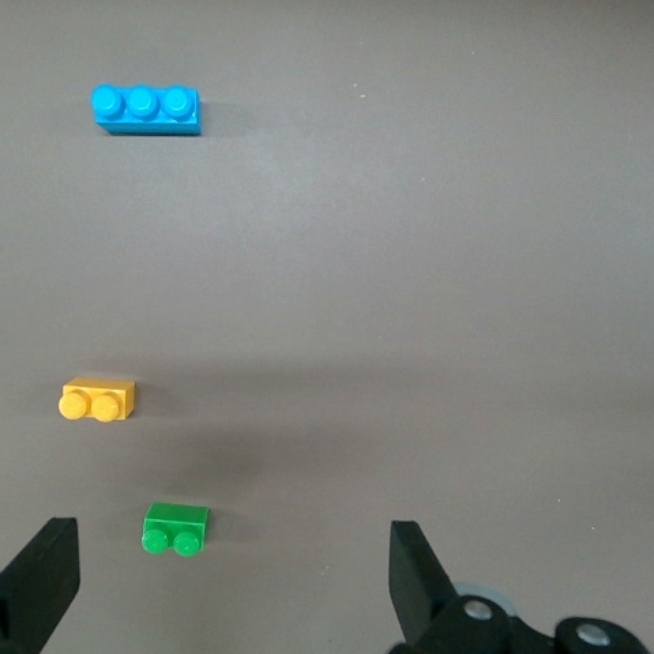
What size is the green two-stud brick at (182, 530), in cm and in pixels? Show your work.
Real size ≈ 6.4 cm
Edges: (143, 527), (205, 533)
Apparent size = √((205 − 143)² + (533 − 527)²) = 62 px
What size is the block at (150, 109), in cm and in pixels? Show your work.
Real size ≈ 9.4 cm
Edges: (93, 109), (199, 109)
Apparent size = 199 − 93 = 106 px
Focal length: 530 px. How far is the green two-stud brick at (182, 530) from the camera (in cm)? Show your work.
Distance from the camera = focal length × real size ÷ apparent size = 530 × 6.4 ÷ 62 = 54.7 cm
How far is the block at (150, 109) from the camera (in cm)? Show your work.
Distance from the camera = focal length × real size ÷ apparent size = 530 × 9.4 ÷ 106 = 47.0 cm
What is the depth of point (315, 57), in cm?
51.4
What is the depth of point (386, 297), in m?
0.55
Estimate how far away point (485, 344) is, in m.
0.56
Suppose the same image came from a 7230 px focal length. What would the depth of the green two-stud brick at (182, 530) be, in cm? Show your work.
Distance from the camera = focal length × real size ÷ apparent size = 7230 × 6.4 ÷ 62 = 746.3 cm
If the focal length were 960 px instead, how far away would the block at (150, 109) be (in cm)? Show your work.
Distance from the camera = focal length × real size ÷ apparent size = 960 × 9.4 ÷ 106 = 85.1 cm
